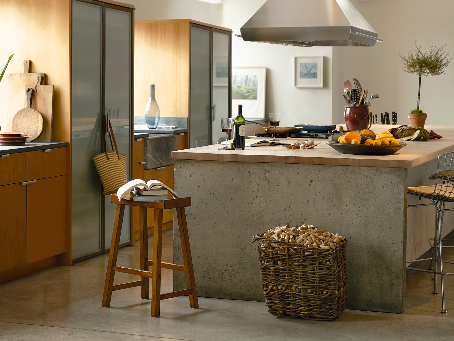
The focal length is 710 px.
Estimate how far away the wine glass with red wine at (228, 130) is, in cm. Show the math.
Edges: (230, 117), (227, 140)
Real span across the view ≈ 15.2 cm
Apparent span = √((230 − 227)² + (140 − 117)²) = 23 px
Distance from the camera = focal length × real span / apparent span = 710 × 15.2 / 23 = 469.2 cm
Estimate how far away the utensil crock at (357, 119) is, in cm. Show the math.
Edges: (344, 118), (370, 118)
Real span across the view ≈ 20.3 cm
Apparent span = 370 − 344 = 26 px
Distance from the camera = focal length × real span / apparent span = 710 × 20.3 / 26 = 554.3 cm
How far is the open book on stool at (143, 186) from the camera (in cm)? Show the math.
Edges: (116, 195), (176, 193)
Real span across the view ≈ 34.7 cm
Apparent span = √((176 − 116)² + (195 − 193)²) = 60 px
Distance from the camera = focal length × real span / apparent span = 710 × 34.7 / 60 = 410.6 cm
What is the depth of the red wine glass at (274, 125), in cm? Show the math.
Edges: (274, 113), (274, 138)
Real span across the view ≈ 19.9 cm
Apparent span = 138 − 113 = 25 px
Distance from the camera = focal length × real span / apparent span = 710 × 19.9 / 25 = 565.2 cm
